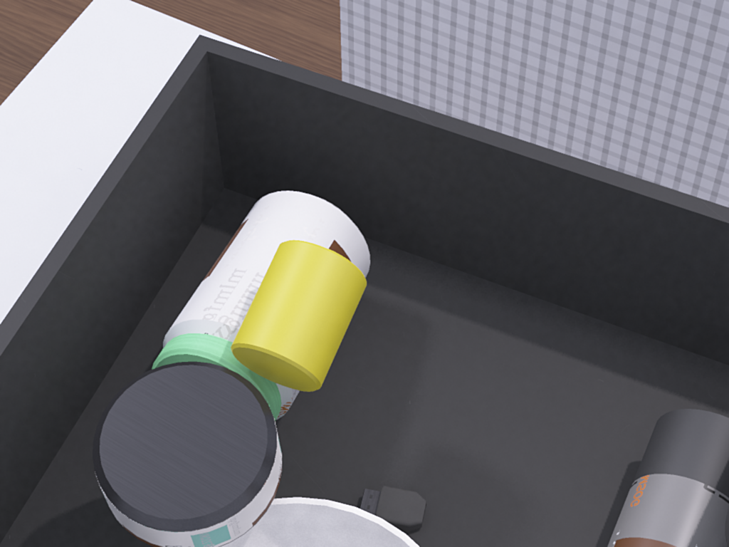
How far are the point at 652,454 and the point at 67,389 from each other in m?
0.30

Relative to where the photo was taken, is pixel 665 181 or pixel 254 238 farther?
pixel 665 181

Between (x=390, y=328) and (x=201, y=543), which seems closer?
(x=201, y=543)

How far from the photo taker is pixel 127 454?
0.74m

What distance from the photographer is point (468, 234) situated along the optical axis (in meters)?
0.90

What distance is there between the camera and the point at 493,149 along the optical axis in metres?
0.83

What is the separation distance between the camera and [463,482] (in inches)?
33.45

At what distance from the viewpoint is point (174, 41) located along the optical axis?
103.8cm

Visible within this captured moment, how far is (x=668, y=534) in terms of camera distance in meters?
0.77

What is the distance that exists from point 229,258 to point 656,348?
242mm

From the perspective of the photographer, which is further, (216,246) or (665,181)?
(665,181)

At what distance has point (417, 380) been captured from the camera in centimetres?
88.6

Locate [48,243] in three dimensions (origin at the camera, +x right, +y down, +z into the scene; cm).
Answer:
(-18.4, -1.7, 94.6)

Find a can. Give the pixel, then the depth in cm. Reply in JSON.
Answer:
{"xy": [188, 456], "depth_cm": 73.9}

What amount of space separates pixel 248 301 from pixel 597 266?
193mm

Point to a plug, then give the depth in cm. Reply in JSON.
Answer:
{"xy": [396, 507], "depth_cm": 83.0}

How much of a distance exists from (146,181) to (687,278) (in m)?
0.29

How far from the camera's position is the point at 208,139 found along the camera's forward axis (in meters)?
0.92

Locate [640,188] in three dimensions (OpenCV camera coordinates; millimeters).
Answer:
(138, -42, 813)
